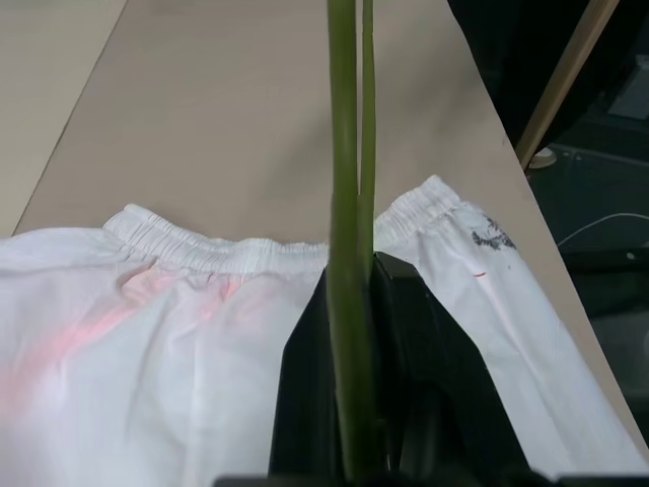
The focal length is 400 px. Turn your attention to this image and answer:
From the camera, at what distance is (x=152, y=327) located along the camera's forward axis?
212 millimetres

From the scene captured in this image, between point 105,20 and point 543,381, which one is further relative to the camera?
point 105,20

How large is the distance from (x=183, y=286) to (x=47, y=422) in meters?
0.091

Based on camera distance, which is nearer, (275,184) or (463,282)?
(463,282)

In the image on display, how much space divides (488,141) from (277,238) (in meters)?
0.194

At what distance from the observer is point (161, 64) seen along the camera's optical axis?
38.9 cm

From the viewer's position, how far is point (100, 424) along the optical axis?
194mm

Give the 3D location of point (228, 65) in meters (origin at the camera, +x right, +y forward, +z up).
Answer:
(-0.092, 0.387, 0.173)

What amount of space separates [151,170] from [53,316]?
0.443ft

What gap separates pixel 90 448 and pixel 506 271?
231mm

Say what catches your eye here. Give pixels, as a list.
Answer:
- wire [345, 204]

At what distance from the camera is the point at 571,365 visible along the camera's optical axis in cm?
20.3

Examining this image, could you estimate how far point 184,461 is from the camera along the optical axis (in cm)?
18.8

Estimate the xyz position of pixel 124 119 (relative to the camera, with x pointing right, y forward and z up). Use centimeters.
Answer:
(-17.1, 34.1, 10.7)

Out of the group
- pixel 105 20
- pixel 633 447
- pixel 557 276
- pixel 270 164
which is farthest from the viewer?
pixel 105 20

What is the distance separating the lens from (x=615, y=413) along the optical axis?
0.200 m

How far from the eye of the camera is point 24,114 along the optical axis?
13.61 inches

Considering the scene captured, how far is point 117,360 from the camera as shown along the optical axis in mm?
206
